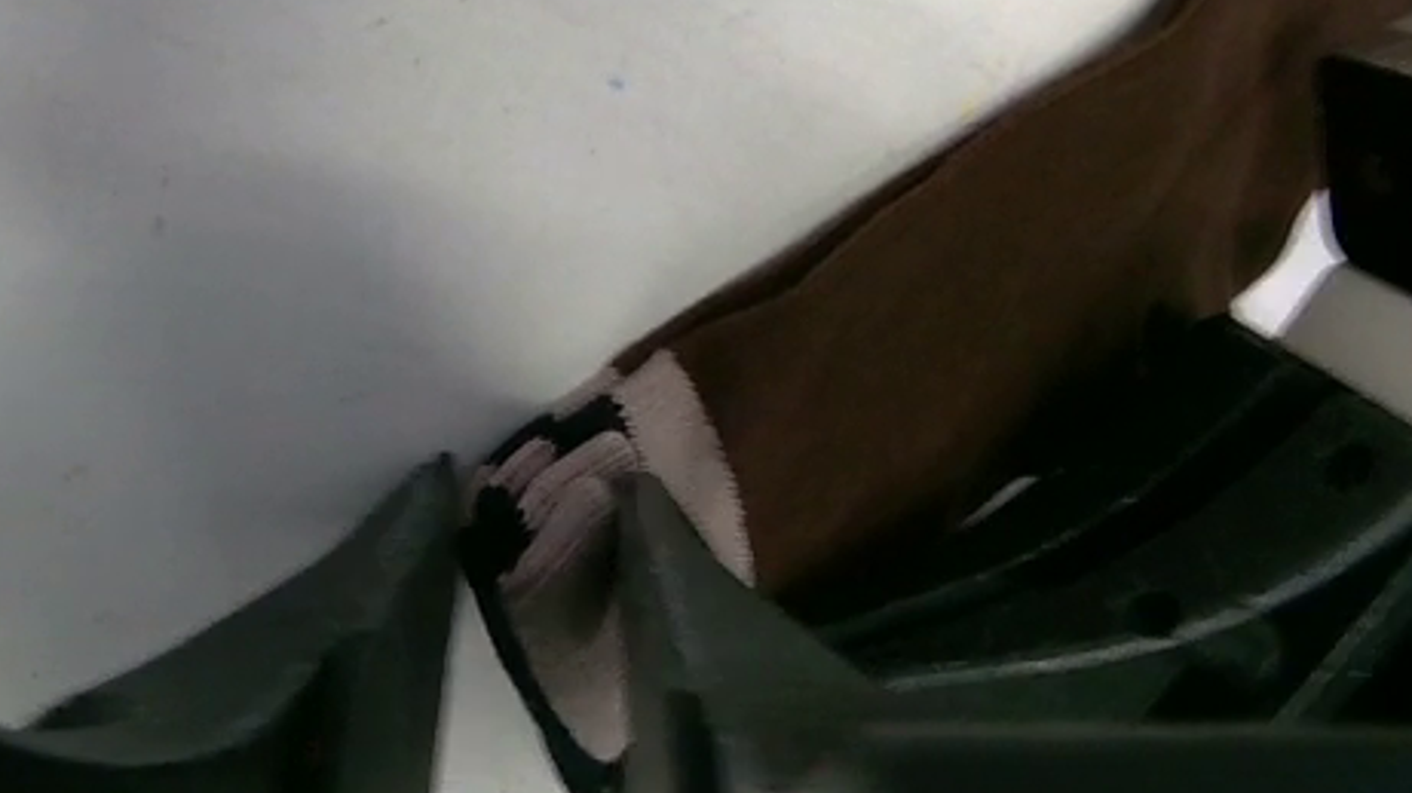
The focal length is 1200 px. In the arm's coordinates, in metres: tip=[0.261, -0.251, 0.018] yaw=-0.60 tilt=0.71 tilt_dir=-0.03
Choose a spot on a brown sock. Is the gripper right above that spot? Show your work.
Brown sock: pixel (837, 402)
Spot straight below the gripper: (533, 491)
Offset right in the image ≈ 0.056 m
Offset up in the image ≈ -0.009 m, ignoring height (the point only appears above the landing spot because of the viewpoint)
Image right, in the arm's axes = (cos(yaw), sin(yaw)) = (cos(-0.60), sin(-0.60)) = (0.825, -0.565)
Image up, in the arm's axes = (-sin(yaw), cos(yaw)) = (0.565, 0.825)
Move = offset right × image right + offset up × image up = 0.056 × (0.825, -0.565) + (-0.009) × (0.565, 0.825) = (0.041, -0.039) m
Target = tip + move = (0.261, -0.251) + (0.041, -0.039) = (0.302, -0.290) m
Length of the move = √(0.041² + (-0.039)²) = 0.057 m
Lined up (within 0.02 m)? 0.057 ≥ 0.02, so no
